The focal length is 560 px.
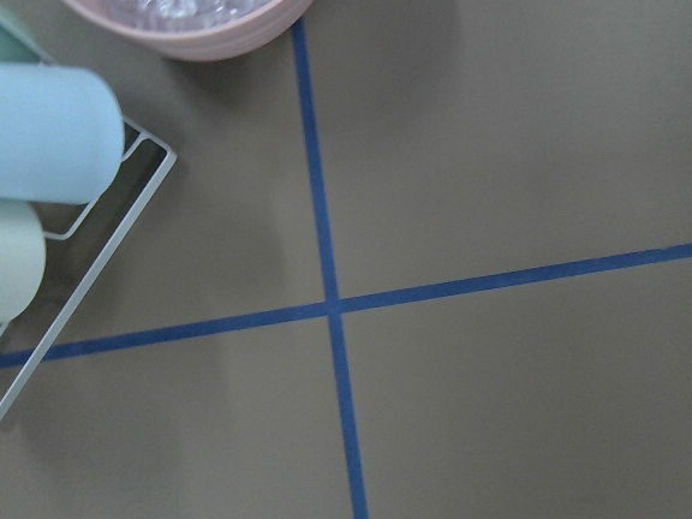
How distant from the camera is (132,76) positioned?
417 mm

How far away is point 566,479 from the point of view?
0.38 meters

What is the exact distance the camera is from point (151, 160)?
0.41 metres

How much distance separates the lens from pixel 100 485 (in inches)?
15.31

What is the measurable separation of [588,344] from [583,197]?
103mm

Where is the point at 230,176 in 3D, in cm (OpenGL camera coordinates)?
(-8.4, 6.1, -40.7)

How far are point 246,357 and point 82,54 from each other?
0.26m

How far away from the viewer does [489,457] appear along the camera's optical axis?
379mm

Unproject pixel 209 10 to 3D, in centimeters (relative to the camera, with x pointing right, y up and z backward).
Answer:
(-8.6, 15.7, -35.4)

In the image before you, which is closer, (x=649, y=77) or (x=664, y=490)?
(x=664, y=490)

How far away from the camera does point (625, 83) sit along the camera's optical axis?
0.40 meters

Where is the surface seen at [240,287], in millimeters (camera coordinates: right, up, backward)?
(-75, -20, -398)

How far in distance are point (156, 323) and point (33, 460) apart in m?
0.13

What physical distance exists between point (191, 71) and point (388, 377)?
26.5cm

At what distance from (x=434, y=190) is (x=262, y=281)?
0.455ft

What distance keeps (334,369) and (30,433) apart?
0.22 meters

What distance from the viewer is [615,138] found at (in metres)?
0.40

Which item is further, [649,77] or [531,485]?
[649,77]

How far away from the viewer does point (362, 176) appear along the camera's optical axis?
403 mm

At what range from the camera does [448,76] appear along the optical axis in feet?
1.33
